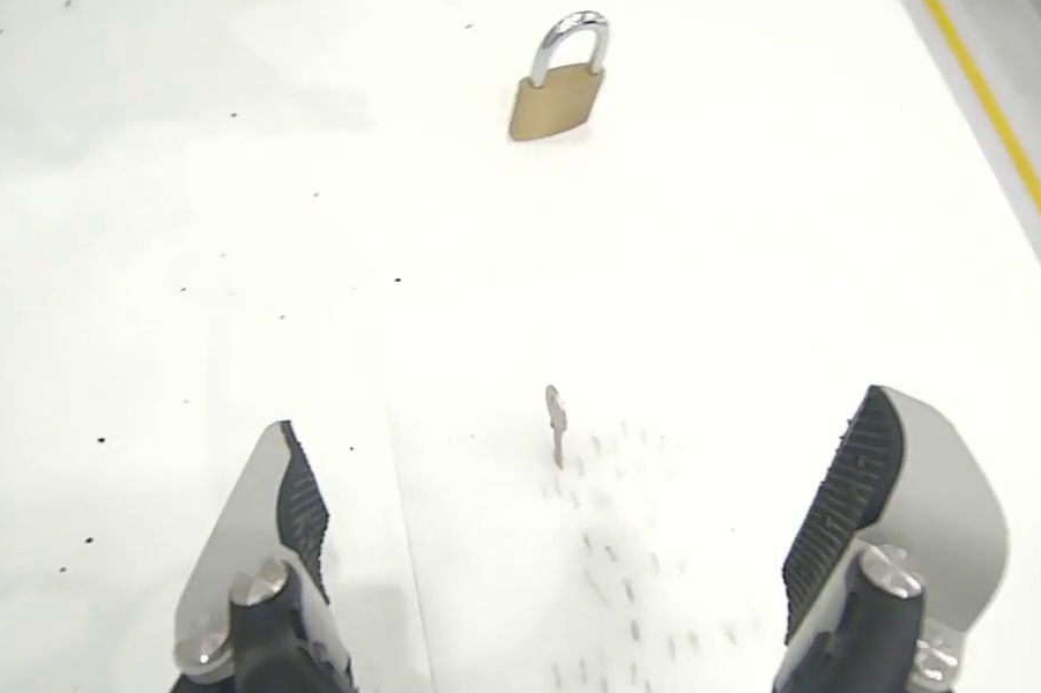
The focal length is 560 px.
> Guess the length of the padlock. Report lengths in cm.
6.1 cm
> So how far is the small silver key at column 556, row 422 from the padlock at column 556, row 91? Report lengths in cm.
15.3 cm
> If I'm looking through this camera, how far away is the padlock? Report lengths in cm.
25.3 cm
